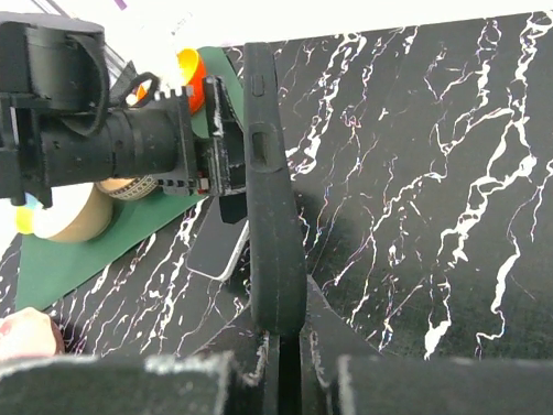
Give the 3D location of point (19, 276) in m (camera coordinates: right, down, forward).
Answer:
(-0.400, 0.108, 0.677)

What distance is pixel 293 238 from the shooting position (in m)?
0.098

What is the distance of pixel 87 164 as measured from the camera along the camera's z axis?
0.328 m

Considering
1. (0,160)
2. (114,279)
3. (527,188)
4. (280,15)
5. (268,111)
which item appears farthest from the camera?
(280,15)

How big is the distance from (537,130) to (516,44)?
111 millimetres

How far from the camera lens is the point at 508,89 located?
1.312ft

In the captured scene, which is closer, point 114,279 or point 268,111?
point 268,111

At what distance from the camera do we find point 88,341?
0.522 metres

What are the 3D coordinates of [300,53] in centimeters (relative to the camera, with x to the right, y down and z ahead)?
(3.3, -21.0, 59.8)

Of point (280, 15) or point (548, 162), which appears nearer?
point (548, 162)

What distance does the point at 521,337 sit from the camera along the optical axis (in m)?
0.292

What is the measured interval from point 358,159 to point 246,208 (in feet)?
0.420

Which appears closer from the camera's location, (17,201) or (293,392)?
(293,392)

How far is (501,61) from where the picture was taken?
42.0 cm

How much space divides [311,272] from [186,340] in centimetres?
15.2

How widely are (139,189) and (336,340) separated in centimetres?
49.9

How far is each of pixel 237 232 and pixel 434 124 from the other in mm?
222

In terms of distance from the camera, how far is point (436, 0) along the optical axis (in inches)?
18.61

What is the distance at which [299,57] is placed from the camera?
593mm

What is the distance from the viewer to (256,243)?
0.316ft

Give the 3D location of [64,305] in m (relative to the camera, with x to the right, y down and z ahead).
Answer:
(-0.285, 0.132, 0.583)

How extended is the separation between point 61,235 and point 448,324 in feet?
1.580

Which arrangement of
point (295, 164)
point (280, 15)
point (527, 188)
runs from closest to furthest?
point (527, 188)
point (295, 164)
point (280, 15)
